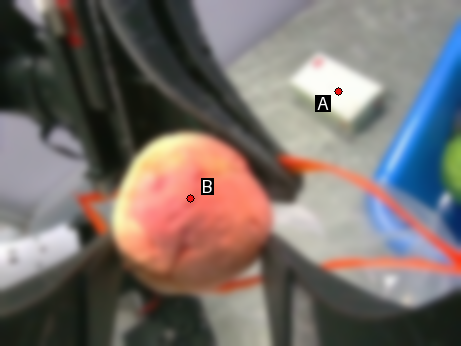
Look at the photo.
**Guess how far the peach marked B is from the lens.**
~11.9 centimeters

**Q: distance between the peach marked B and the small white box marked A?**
~39.3 centimeters

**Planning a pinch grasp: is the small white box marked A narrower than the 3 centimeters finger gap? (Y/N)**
N

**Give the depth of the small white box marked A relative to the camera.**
~44.7 centimeters

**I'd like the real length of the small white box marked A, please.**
~11.5 centimeters

